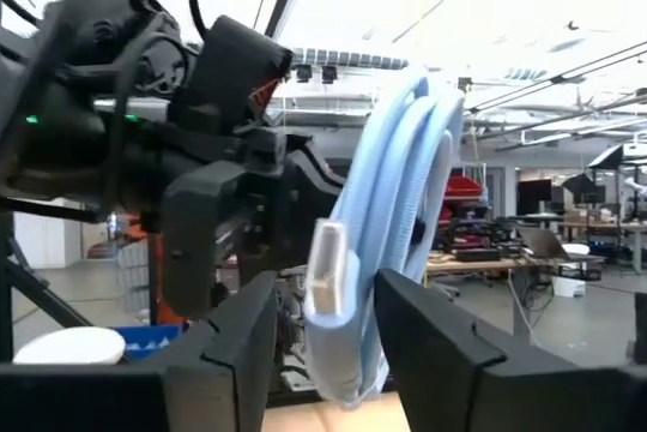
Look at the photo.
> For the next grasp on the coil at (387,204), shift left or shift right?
Looks like right.
